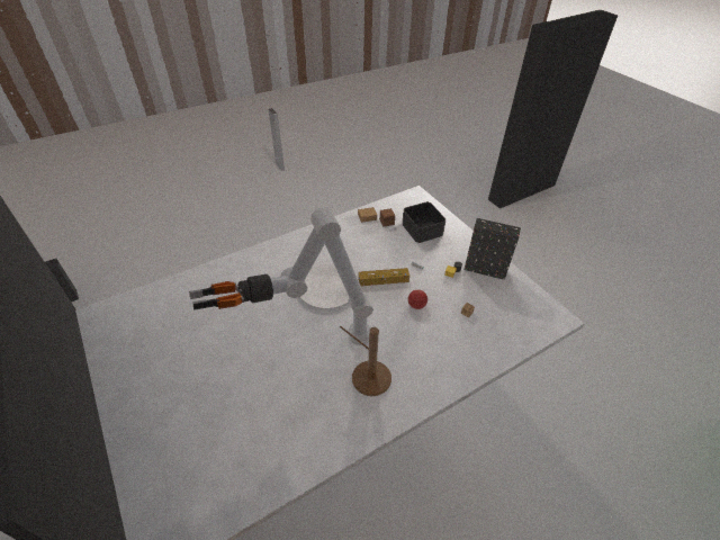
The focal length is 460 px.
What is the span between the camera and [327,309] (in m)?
1.660

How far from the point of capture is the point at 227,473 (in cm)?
124.8

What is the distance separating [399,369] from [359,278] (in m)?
0.398

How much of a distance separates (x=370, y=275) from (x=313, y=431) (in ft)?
2.062

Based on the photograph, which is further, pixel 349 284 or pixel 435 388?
pixel 435 388

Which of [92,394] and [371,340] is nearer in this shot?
[371,340]

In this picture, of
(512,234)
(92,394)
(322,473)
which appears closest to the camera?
(322,473)

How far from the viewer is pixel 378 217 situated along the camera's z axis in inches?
80.35

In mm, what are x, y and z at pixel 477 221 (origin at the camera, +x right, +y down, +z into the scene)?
(433, -180, 1684)

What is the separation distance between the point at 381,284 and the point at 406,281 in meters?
0.096

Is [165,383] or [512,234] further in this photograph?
[512,234]

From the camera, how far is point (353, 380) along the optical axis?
1438 millimetres

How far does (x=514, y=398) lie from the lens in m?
2.315

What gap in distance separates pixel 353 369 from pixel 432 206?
849 millimetres

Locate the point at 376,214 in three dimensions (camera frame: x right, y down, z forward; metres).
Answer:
(0.072, -0.245, 2.010)

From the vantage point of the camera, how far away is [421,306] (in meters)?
1.630

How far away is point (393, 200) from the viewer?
2.131m

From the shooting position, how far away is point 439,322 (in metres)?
1.625

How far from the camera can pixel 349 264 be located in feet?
4.230

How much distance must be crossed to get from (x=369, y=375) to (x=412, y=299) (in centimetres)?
33.9

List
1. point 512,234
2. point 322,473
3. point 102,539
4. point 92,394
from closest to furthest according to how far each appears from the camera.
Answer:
point 102,539 → point 322,473 → point 92,394 → point 512,234

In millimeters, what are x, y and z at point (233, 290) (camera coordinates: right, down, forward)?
(-347, 57, 1253)

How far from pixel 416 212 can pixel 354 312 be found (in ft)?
2.441
